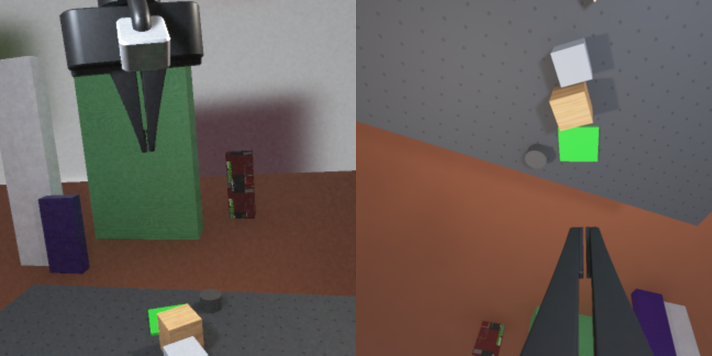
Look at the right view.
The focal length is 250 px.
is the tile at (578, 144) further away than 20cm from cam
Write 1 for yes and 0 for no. 1
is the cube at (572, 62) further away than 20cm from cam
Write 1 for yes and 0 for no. 1
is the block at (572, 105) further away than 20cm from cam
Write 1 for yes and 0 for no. 1
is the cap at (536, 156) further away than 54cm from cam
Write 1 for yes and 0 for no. 0
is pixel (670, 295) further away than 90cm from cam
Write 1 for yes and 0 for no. 1
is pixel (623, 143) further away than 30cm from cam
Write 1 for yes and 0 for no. 1
